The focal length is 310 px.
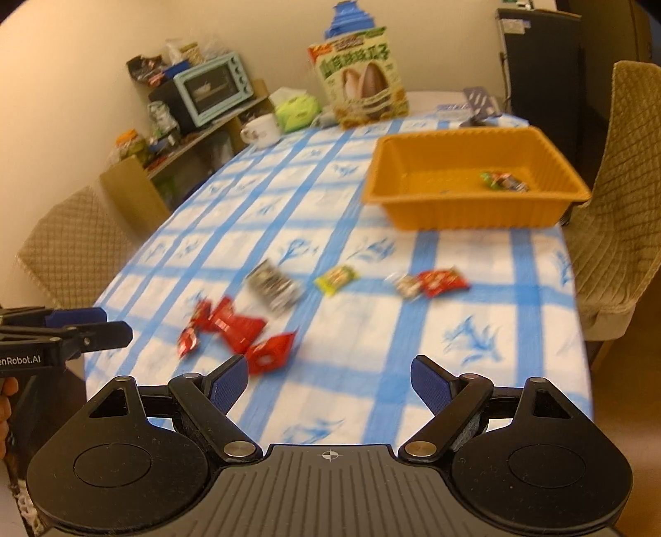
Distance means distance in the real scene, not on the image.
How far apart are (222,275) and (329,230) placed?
0.175m

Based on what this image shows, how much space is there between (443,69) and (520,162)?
0.995 metres

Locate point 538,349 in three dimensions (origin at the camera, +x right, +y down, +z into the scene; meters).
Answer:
(0.188, 0.058, 0.229)

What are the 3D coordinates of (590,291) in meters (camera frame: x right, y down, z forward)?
(0.647, 0.013, 0.567)

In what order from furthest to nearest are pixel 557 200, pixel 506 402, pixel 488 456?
pixel 557 200
pixel 506 402
pixel 488 456

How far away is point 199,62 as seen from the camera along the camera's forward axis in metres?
1.144

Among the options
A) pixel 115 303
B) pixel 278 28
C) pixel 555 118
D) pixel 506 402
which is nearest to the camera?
pixel 506 402

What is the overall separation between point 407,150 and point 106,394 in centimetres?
51.3

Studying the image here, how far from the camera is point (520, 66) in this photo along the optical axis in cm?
68.1

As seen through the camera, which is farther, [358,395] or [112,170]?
[112,170]

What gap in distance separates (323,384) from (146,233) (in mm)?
1371

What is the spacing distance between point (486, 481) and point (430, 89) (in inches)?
58.93

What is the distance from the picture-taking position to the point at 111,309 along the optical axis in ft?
1.621

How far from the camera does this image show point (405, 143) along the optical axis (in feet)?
1.516

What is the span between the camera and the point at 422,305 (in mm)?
305

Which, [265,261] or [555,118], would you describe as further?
[555,118]

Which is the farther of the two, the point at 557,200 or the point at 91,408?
the point at 557,200

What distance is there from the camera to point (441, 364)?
25.6 centimetres

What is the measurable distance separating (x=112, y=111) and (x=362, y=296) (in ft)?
5.210

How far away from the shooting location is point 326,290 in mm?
354

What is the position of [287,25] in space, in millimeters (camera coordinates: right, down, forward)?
(-215, -1299, 1124)

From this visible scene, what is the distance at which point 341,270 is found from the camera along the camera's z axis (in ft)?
1.176

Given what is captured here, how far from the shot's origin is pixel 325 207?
0.491 metres
